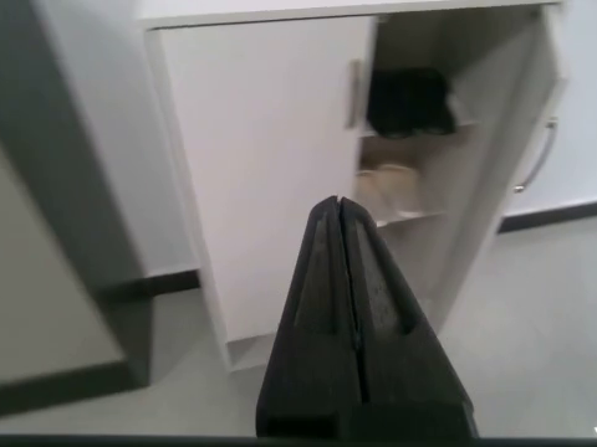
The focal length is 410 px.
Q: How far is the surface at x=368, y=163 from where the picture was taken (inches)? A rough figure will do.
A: about 36 inches
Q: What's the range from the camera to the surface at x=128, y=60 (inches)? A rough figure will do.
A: about 28 inches
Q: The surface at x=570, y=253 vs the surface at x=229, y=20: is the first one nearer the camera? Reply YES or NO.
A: NO
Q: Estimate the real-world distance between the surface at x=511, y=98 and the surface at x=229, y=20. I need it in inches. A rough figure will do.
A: about 17 inches
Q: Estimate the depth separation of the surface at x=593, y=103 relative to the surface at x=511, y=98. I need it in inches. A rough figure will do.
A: about 17 inches
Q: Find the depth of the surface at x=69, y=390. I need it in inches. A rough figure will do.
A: about 34 inches
